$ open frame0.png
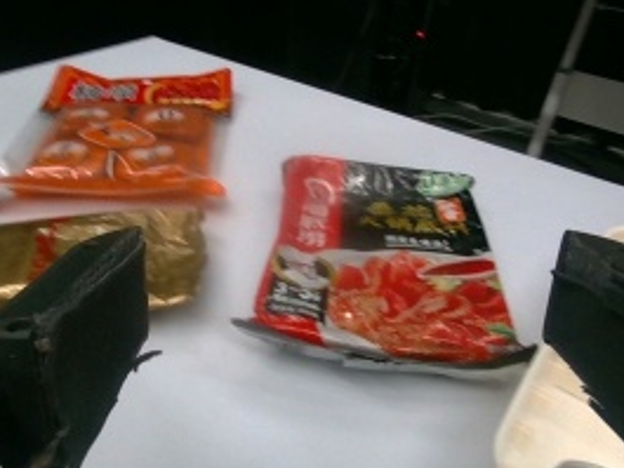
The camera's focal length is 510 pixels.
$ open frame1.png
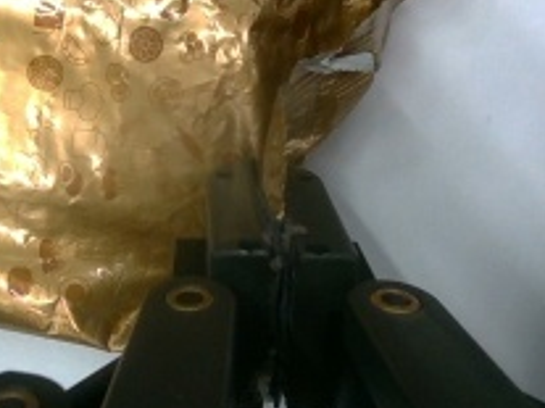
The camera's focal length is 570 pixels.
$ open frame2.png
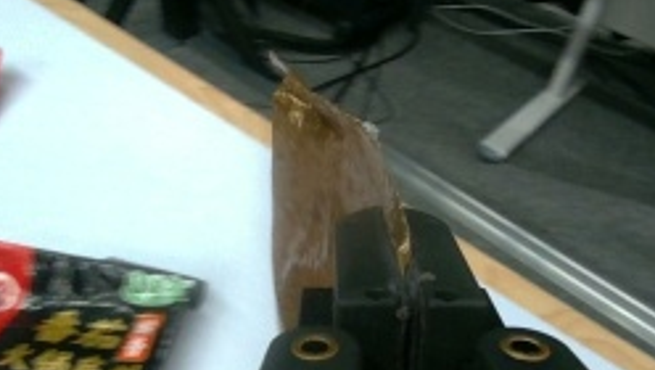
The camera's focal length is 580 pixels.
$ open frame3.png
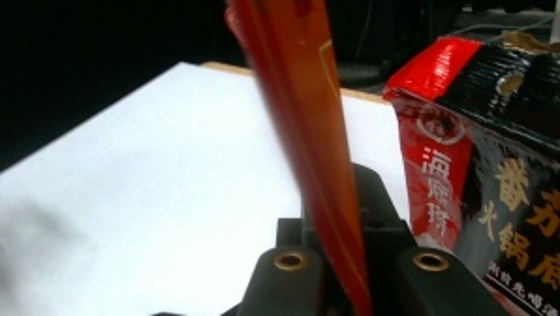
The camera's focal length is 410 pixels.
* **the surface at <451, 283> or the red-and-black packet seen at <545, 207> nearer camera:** the surface at <451, 283>
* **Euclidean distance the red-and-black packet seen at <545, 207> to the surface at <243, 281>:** 26.6 cm
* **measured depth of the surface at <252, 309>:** 6.1 cm
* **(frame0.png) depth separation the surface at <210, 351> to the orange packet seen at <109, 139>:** 13.4 cm
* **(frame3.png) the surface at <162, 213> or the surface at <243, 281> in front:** the surface at <243, 281>
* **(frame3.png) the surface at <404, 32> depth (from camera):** 178.2 cm
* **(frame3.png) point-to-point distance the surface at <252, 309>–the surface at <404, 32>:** 189.3 cm
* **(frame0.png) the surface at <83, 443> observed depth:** 6.9 cm
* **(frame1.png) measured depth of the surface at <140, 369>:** 5.9 cm
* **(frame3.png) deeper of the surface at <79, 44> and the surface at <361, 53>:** the surface at <361, 53>
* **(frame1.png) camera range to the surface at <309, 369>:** 8.0 cm
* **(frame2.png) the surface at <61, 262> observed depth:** 33.8 cm
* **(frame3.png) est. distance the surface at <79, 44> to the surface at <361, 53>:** 104.2 cm
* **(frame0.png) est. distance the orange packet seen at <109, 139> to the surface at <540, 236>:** 35.0 cm
